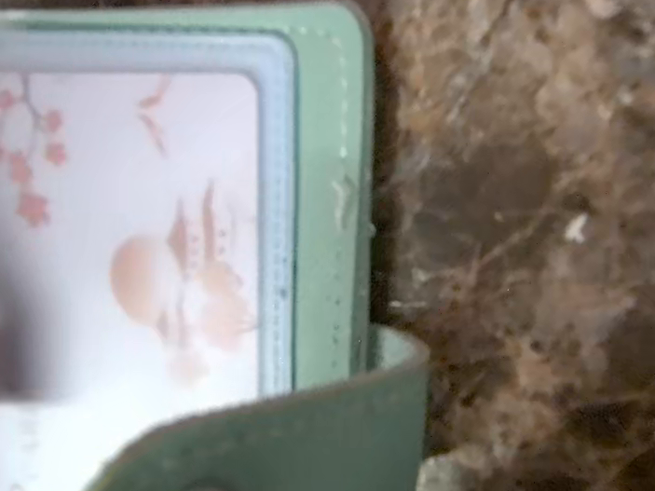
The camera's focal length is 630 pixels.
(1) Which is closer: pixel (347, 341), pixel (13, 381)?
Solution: Pixel (347, 341) is nearer the lens.
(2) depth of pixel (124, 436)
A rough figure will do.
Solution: Close to 102 millimeters.
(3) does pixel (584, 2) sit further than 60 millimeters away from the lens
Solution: Yes.
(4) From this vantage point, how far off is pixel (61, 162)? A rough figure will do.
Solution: It's roughly 101 millimeters from the lens.
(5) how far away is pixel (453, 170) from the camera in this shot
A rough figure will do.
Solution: Approximately 86 millimeters.
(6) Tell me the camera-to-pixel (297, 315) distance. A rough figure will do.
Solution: I'd say 89 millimeters.
